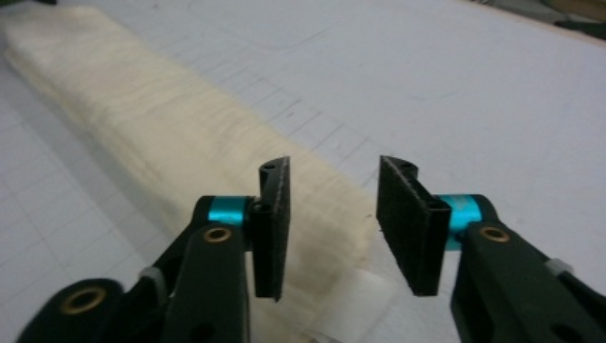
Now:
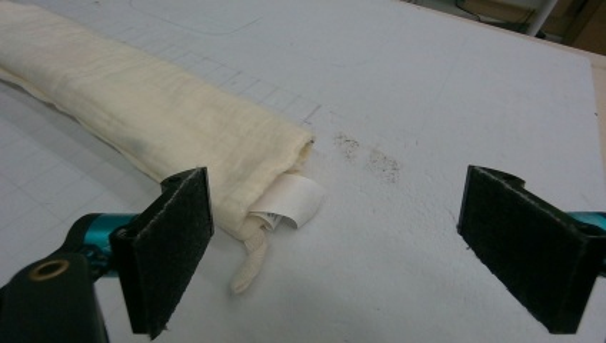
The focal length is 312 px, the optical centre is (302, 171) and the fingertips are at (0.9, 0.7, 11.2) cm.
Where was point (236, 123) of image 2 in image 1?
[291, 184]
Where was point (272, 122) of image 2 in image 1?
[337, 186]
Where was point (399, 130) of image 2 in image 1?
[495, 200]
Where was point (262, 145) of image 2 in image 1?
[322, 220]
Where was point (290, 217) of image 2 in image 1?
[342, 341]
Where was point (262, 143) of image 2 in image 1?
[322, 217]
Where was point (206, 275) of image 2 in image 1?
out of view
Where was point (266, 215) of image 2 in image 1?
[320, 332]
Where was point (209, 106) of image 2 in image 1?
[260, 156]
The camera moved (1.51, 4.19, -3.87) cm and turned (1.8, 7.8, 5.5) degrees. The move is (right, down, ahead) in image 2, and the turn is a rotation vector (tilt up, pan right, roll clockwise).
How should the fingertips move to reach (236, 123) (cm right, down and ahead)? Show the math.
Match in image 1: (291, 184)
Lens distortion: small
With the camera's turn undone = (291, 184) rotated by (-1.8, -7.8, -5.5) degrees = (250, 197)
Shift in y = 197 - 123 = 74 px
Pixels from centre = 197 - 171 = 26 px
Depth = (focal length * move down - pixels from centre * move ahead) / shift = (312 * 4.19 - 26 * (-3.87)) / 74 = (1307.28 - (-100.62)) / 74 = 1407.9 / 74 = 19.0 cm
Right of the camera = (x - centre x) * depth / focal length = (236 - 302) * 19.0 / 312 = -4.0 cm
Down from the camera = (y - centre y) * depth / focal length = (123 - 171) * 19.0 / 312 = -2.9 cm
From the fingertips = (right, down, depth) - fingertips = (-4.0, -2.9, 19.0) - (0.9, 0.7, 11.2) = (-4.9, -3.6, 7.8) cm
Would closing now pinch that exact spot? no
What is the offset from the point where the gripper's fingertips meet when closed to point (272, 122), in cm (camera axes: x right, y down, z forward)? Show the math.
Match in image 1: (337, 186)
Lens distortion: small
With the camera's turn undone = (337, 186) rotated by (-1.8, -7.8, -5.5) degrees = (296, 194)
Shift in y = 194 - 122 = 72 px
Pixels from centre = 194 - 171 = 23 px
Depth = (focal length * move down - pixels from centre * move ahead) / shift = (312 * 4.19 - 23 * (-3.87)) / 72 = (1307.28 - (-89.01)) / 72 = 1396.29 / 72 = 19.4 cm
Right of the camera = (x - centre x) * depth / focal length = (272 - 302) * 19.4 / 312 = -1.9 cm
Down from the camera = (y - centre y) * depth / focal length = (122 - 171) * 19.4 / 312 = -3.0 cm
From the fingertips = (right, down, depth) - fingertips = (-1.9, -3.0, 19.4) - (0.9, 0.7, 11.2) = (-2.8, -3.7, 8.2) cm
Would closing now pinch that exact spot? no
